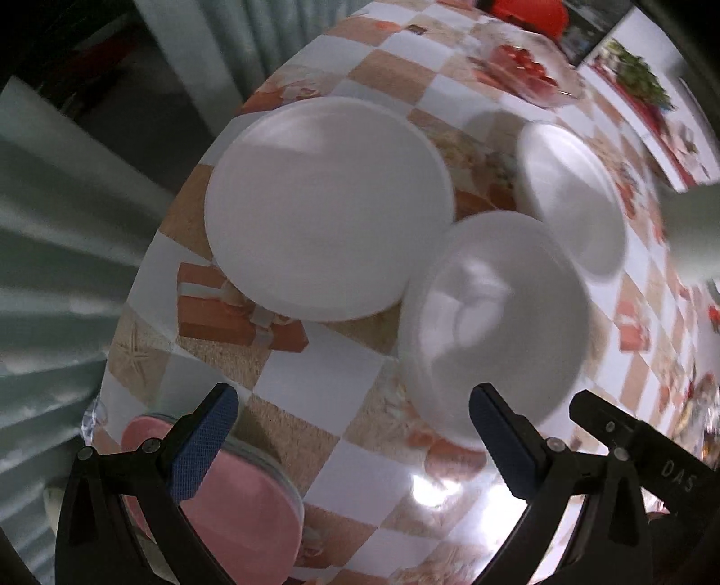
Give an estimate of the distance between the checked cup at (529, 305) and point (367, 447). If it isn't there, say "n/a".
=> n/a
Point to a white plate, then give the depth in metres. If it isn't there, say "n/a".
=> (328, 207), 0.179m
